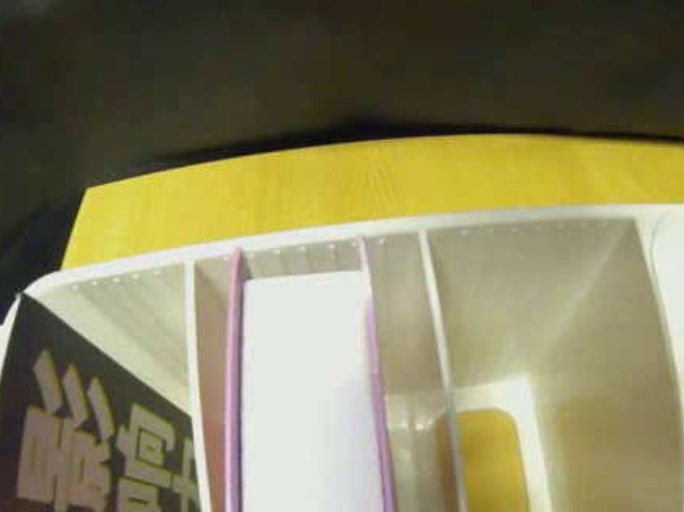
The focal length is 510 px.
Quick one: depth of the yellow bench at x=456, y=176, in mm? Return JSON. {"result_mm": 443}
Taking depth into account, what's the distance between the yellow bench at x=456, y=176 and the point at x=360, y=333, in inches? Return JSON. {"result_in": 13.8}
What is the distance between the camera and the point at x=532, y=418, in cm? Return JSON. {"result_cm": 28.5}
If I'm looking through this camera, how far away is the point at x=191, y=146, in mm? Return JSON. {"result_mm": 430}
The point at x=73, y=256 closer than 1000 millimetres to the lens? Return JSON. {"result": true}
